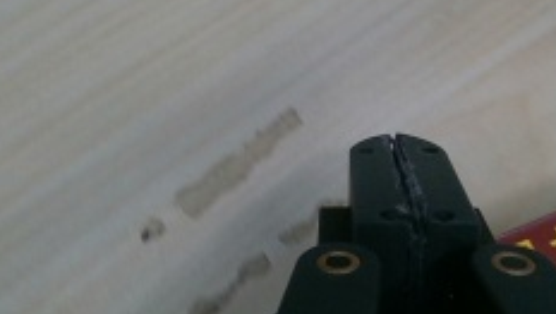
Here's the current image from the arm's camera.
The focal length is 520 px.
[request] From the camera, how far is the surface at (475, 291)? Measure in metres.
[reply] about 0.068 m
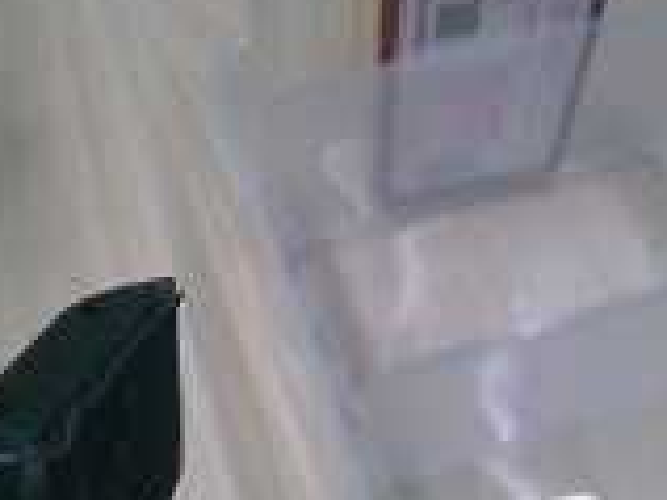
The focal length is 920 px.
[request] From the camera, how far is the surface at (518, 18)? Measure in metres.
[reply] about 0.224 m
